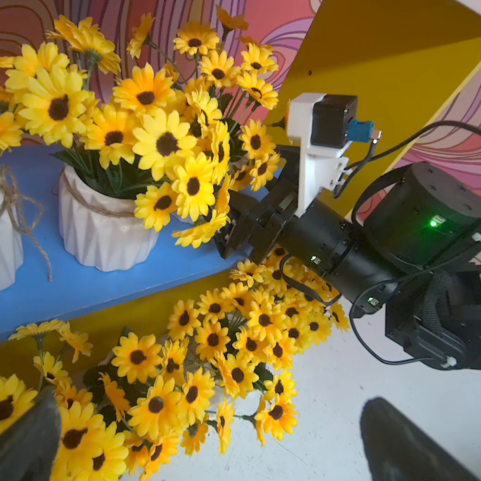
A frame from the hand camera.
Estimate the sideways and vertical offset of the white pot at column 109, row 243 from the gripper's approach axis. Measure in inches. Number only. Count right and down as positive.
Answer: [-3.2, 1.2]
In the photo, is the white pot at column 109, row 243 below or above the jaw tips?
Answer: above
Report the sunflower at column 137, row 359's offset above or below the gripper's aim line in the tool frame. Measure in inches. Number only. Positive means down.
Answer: 4.0
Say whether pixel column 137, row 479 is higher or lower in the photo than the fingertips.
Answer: lower
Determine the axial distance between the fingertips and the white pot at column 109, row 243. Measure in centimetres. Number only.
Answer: 16.4
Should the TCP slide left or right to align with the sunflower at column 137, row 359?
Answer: left
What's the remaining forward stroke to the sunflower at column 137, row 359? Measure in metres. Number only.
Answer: 0.114
